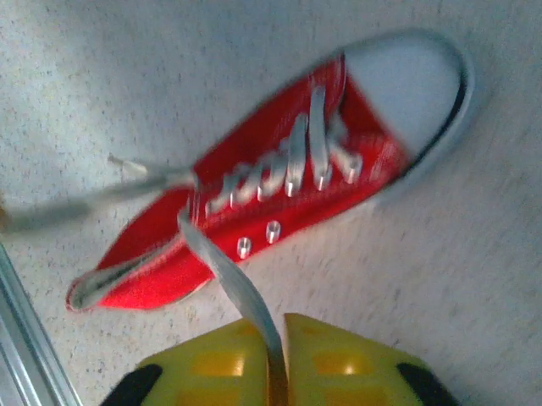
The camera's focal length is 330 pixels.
Input: If the robot kept only the right half of the image, would the white toe cap @ 407,74 still be visible?
Output: yes
Input: If you push the white toe cap @ 407,74 toward the centre of the photo, on which side of it are you, left or right?
Output: right
